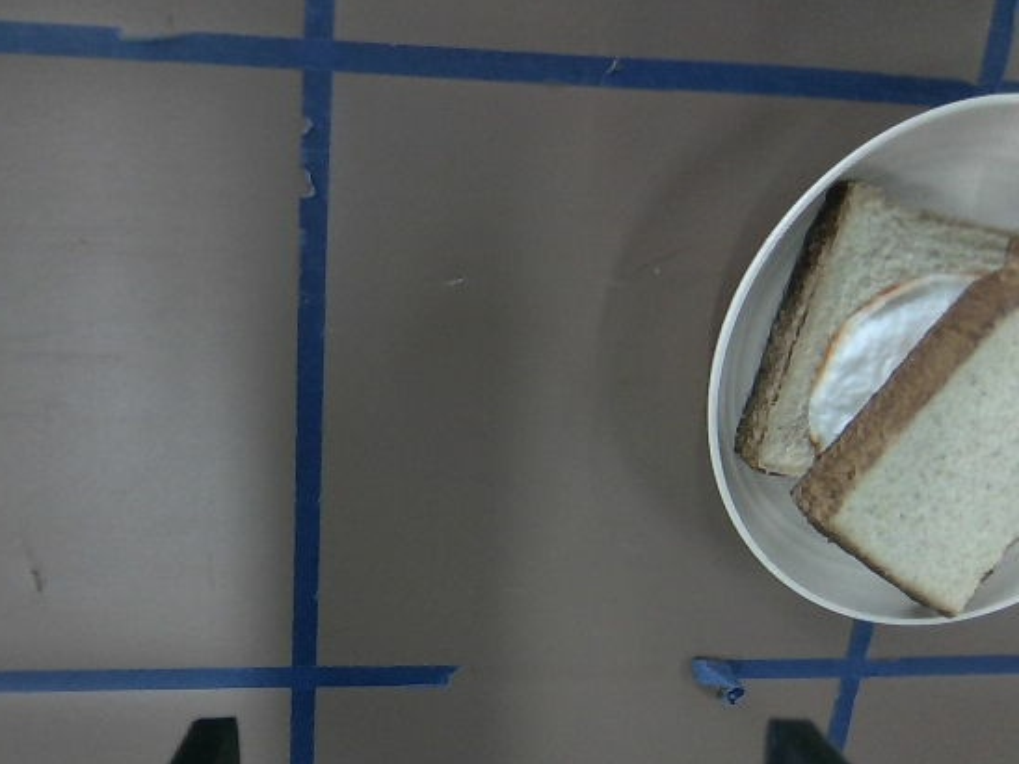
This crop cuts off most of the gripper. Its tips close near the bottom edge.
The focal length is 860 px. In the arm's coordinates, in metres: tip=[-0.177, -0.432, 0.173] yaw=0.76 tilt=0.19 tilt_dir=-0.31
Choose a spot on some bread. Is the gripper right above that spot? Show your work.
Bread: at (867, 242)
Spot straight below the gripper: (421, 453)
Gap right in the image ≈ 0.157 m
Gap up in the image ≈ 0.075 m
Image right, in the arm's axes = (cos(yaw), sin(yaw)) = (cos(0.76), sin(0.76)) = (0.725, 0.689)
Image up, in the arm's axes = (-sin(yaw), cos(yaw)) = (-0.689, 0.725)
Move = gap right × image right + gap up × image up = 0.157 × (0.725, 0.689) + 0.075 × (-0.689, 0.725) = (0.062, 0.163) m
Goal = tip + move = (-0.177, -0.432) + (0.062, 0.163) = (-0.115, -0.269) m
Distance to move = √(0.062² + 0.163²) = 0.174 m
Lined up (within 0.02 m)? 0.174 ≥ 0.02, so no
